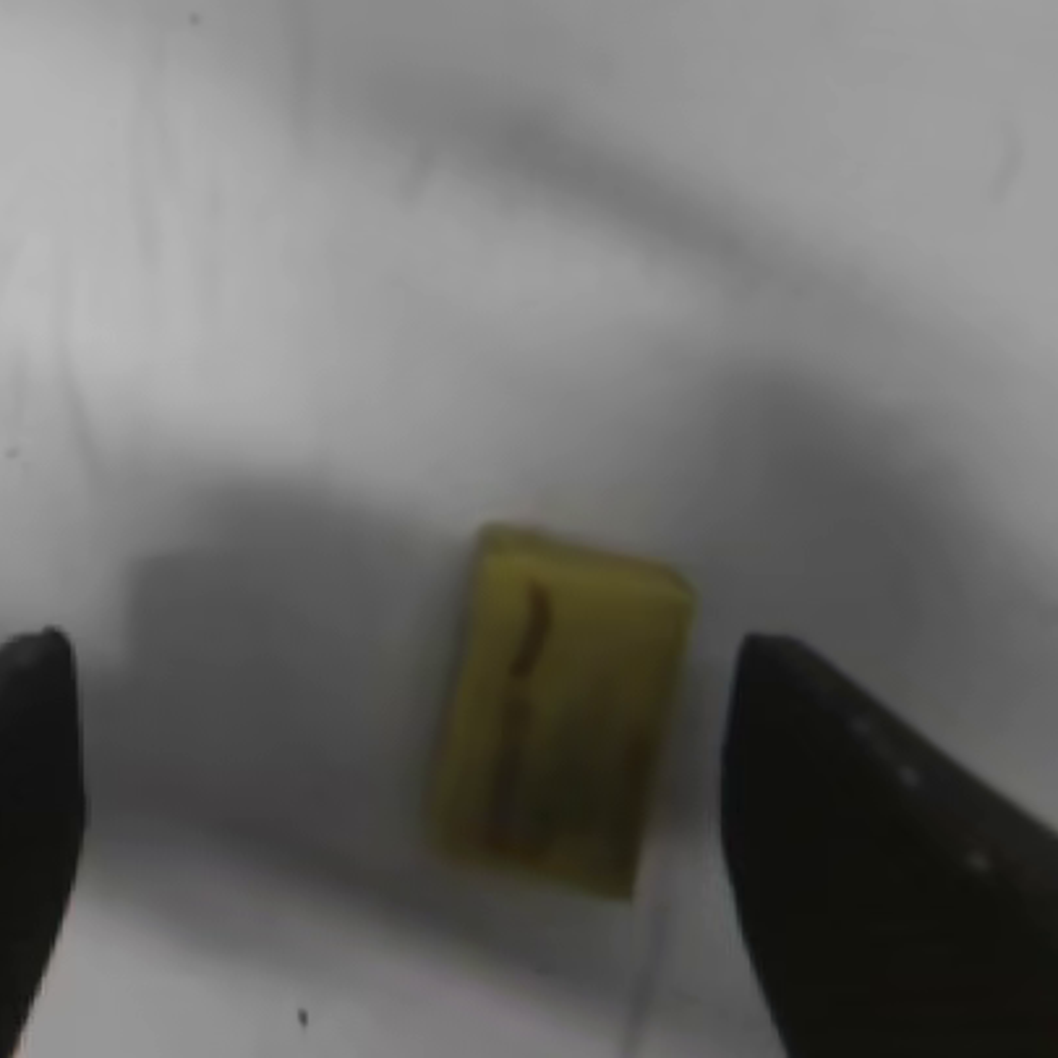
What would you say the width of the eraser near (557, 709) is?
about 2.2 cm

